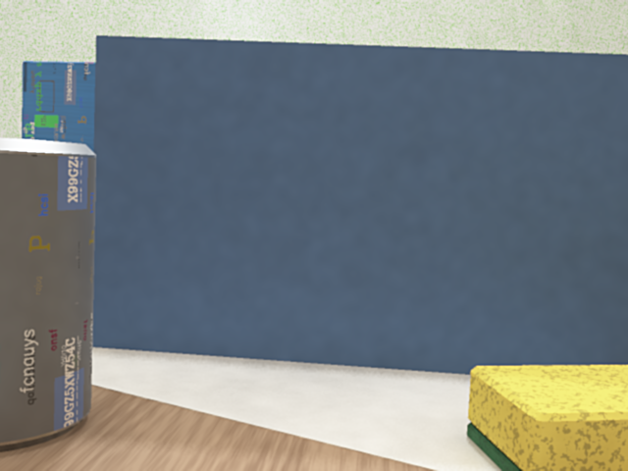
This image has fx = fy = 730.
Of the surface at (410,113) and the surface at (87,138), nearest the camera position is the surface at (410,113).
Comparing the surface at (457,454) and the surface at (472,351), the smaller distance from the camera belongs to the surface at (457,454).
From the viewpoint of this photo, the surface at (340,64) is 38.0 cm away.
The surface at (317,86) sits 38.3 cm from the camera.
The Euclidean distance from the surface at (457,454) to the surface at (472,351) measures 11.6 cm.
From the viewpoint of this photo, the surface at (137,227) is 40.3 cm away.
The segment joining the surface at (340,64) and the surface at (410,113) has a length of 4.4 cm.
distance from the surface at (317,86) to the surface at (137,227) is roughly 12.4 cm
